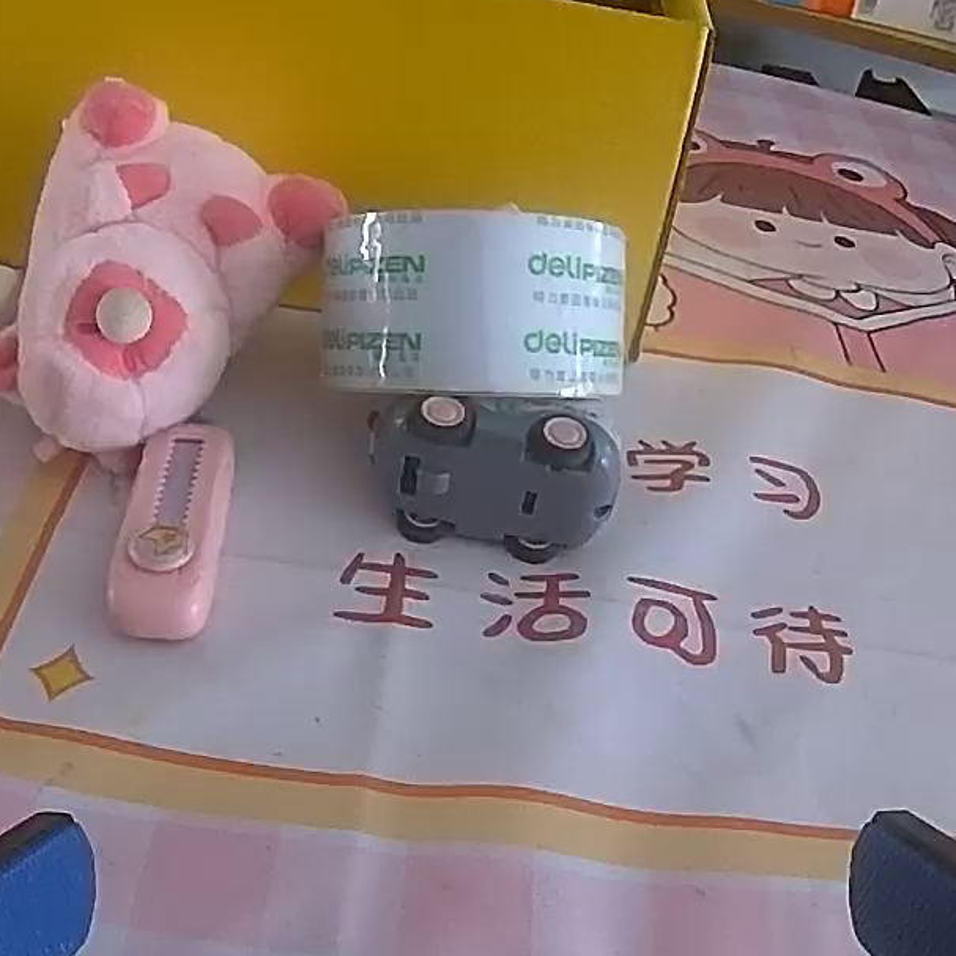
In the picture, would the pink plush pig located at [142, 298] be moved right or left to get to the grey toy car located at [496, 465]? right
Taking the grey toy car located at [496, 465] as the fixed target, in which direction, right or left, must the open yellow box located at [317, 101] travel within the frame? right
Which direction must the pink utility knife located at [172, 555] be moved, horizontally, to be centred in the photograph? right
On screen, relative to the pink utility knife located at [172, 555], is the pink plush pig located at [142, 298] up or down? up
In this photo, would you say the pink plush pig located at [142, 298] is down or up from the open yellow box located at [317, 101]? down
